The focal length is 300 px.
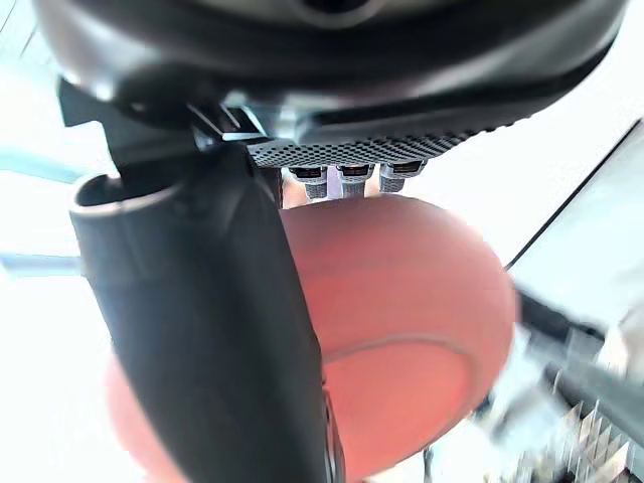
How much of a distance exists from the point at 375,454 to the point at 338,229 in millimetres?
126

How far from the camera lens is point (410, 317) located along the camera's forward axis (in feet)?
0.40

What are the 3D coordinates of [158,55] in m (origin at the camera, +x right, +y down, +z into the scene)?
(-0.024, -0.027, 0.043)

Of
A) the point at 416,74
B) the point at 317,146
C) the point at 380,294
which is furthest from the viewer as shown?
the point at 380,294

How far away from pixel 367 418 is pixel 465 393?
0.05 metres

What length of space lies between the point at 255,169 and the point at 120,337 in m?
0.04

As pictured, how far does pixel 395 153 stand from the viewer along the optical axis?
8.1 centimetres

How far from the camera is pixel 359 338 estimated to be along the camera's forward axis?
120mm

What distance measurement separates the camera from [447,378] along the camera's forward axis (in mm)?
140

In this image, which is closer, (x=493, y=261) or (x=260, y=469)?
(x=260, y=469)

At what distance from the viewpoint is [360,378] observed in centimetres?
13.0

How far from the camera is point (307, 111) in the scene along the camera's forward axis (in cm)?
5.4

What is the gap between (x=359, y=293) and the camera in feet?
0.37

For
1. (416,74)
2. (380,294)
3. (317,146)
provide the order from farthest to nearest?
(380,294) → (317,146) → (416,74)

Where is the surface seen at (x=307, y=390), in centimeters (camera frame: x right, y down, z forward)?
(-0.5, 3.3, 7.0)

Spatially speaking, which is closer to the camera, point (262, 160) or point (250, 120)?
point (250, 120)

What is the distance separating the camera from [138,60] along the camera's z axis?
43mm

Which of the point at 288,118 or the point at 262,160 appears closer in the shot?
the point at 288,118

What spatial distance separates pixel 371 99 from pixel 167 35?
1.25 inches

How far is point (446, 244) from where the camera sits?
0.12 metres

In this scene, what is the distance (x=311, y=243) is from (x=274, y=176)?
1.04 inches

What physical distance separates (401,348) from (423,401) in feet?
0.13

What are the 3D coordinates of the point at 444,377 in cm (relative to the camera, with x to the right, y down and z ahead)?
(5.4, 6.1, 14.0)
